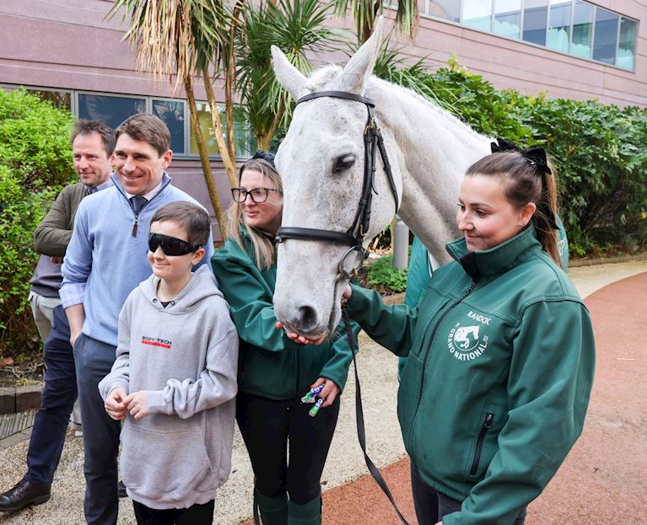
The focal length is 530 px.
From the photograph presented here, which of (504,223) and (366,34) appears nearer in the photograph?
(504,223)

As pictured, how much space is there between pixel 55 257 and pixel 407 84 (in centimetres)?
546

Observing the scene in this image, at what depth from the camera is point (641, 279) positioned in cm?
1012

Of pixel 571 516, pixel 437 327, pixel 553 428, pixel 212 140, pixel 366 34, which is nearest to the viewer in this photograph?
pixel 553 428

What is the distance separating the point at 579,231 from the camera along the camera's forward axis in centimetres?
1158

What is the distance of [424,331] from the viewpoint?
175 centimetres

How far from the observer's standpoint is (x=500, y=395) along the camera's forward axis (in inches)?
59.3

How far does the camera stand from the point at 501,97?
29.2 feet

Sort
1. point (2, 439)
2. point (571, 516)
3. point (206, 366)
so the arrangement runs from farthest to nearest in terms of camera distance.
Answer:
point (2, 439) > point (571, 516) > point (206, 366)

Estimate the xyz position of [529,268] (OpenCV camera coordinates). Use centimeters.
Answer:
(60, 2, 154)

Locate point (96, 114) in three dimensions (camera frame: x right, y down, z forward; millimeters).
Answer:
(-3728, -2439, 8633)

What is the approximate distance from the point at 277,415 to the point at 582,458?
2717 mm

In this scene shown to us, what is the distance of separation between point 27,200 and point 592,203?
11.1 metres

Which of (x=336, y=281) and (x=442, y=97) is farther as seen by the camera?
(x=442, y=97)

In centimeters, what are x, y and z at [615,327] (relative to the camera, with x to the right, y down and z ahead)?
(395, 88, 711)

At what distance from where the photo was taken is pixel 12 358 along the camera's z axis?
15.5ft

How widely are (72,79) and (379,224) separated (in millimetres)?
8104

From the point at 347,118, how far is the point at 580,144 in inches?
396

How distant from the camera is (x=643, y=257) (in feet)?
41.4

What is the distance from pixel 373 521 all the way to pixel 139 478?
4.95ft

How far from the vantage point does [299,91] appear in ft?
6.09

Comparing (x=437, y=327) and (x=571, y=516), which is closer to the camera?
(x=437, y=327)

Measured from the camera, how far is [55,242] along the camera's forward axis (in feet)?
9.86
